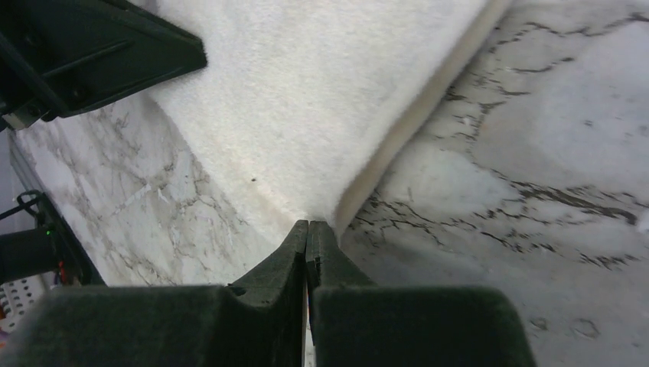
In this image, pixel (127, 157) is behind pixel (159, 145) by roughly 4 cm.
From the look of it, pixel (600, 239) is 9 cm from the camera.
Measured from the camera, pixel (406, 55) is 11 cm away.
Seen from the camera, pixel (523, 210) lies at a depth of 10 cm.
